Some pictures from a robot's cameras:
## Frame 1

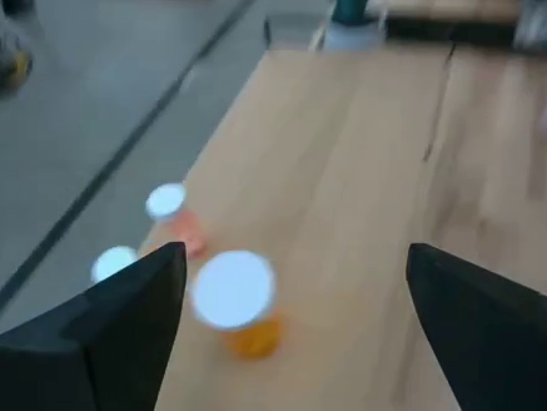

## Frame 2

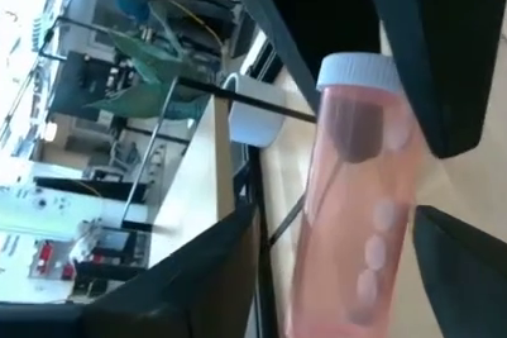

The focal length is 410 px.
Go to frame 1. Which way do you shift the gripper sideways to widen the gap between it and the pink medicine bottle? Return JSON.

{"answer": "right"}

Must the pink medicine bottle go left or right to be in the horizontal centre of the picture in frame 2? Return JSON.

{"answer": "left"}

